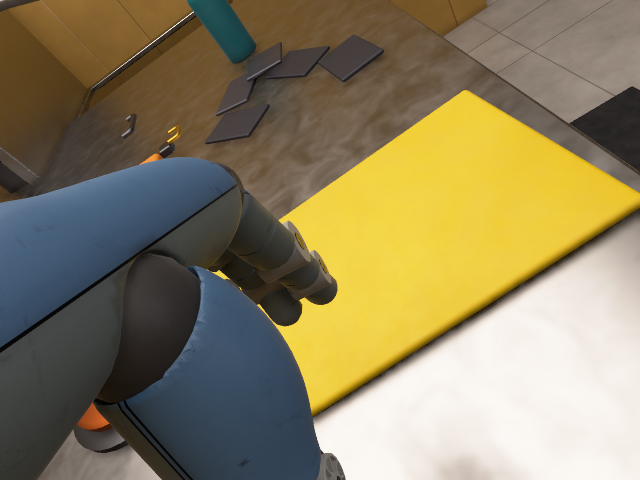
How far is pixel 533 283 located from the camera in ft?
1.466

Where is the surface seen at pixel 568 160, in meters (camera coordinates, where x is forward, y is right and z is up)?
(0.498, 0.266, 0.085)

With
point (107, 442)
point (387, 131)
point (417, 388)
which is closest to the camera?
point (417, 388)

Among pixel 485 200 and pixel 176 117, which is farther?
pixel 176 117

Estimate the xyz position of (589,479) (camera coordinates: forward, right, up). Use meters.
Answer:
(0.332, 0.193, -0.171)

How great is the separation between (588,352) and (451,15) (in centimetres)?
257.1

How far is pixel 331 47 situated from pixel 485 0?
6.309 ft

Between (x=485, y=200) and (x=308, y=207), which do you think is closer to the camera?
(x=485, y=200)

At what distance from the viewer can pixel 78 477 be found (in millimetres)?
603

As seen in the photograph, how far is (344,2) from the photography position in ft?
3.879

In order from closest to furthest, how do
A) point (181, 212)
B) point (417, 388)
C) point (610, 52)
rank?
point (181, 212) → point (417, 388) → point (610, 52)

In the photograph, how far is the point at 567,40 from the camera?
2029 mm

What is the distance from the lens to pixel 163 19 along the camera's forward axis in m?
2.251

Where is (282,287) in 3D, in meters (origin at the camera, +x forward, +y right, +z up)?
(0.315, -0.025, -0.032)

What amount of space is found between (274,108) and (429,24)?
1912 mm

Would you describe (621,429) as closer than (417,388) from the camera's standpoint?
Yes

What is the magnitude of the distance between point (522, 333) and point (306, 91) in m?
0.709

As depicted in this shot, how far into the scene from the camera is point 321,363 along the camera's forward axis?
49.9cm

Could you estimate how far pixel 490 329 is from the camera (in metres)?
0.440

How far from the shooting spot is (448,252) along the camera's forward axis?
504 mm

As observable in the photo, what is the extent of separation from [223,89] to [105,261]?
1.230 m

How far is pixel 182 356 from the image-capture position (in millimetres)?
109

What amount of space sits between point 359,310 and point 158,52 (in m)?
2.255
